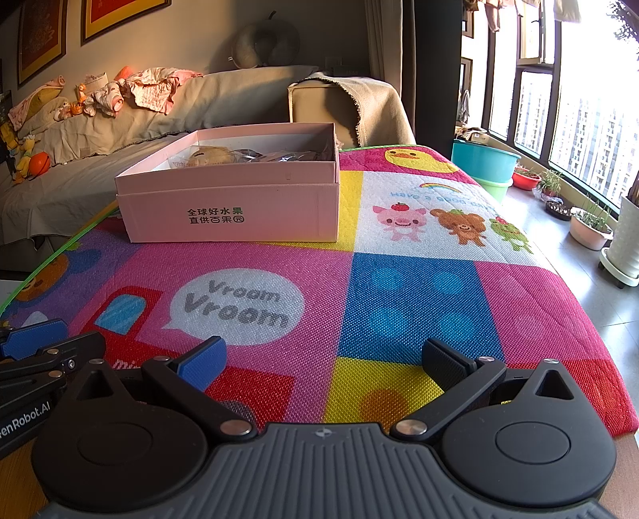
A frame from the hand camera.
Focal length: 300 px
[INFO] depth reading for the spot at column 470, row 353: 0.15 metres.
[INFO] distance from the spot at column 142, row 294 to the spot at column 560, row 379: 0.24 metres.
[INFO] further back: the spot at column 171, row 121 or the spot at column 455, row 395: The spot at column 171, row 121.
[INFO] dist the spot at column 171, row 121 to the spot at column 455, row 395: 1.50 metres.
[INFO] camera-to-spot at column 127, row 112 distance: 1.10 metres.
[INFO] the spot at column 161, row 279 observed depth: 0.21 metres.
